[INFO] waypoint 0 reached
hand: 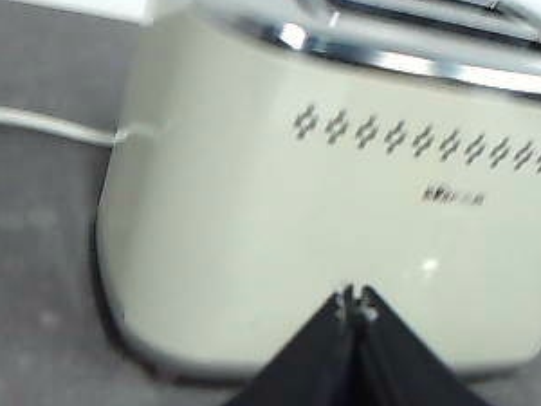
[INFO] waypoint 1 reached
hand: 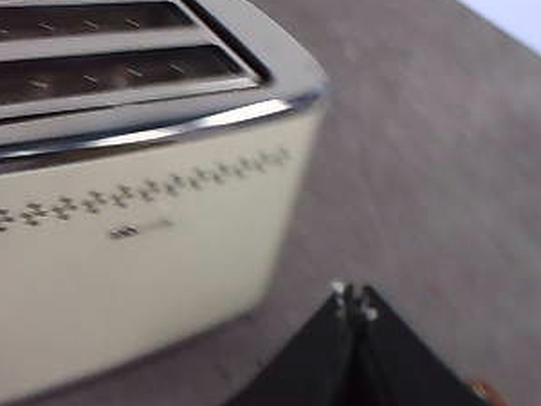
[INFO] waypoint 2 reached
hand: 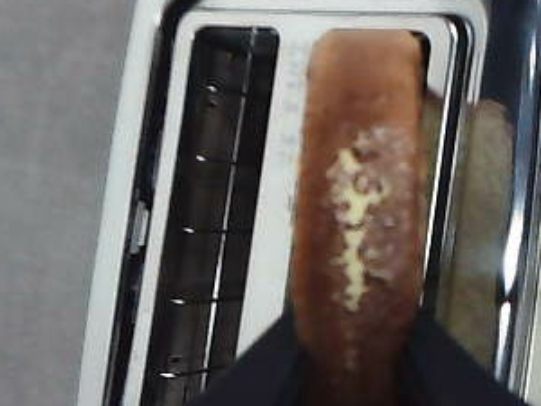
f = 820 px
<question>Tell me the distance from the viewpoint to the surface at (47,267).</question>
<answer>59.4 cm from the camera.</answer>
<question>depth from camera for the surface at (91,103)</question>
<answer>It's 56.8 cm away.</answer>
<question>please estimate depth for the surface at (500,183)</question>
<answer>Around 20.9 cm.</answer>
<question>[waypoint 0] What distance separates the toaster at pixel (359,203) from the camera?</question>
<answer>The toaster at pixel (359,203) sits about 34.0 cm away.</answer>
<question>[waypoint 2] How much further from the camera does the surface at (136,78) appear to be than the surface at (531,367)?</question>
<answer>About 7.6 cm further away.</answer>
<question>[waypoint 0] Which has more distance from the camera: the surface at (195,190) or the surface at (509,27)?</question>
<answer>It's the surface at (509,27).</answer>
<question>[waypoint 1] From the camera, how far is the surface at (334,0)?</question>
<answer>I'd estimate 98.4 cm.</answer>
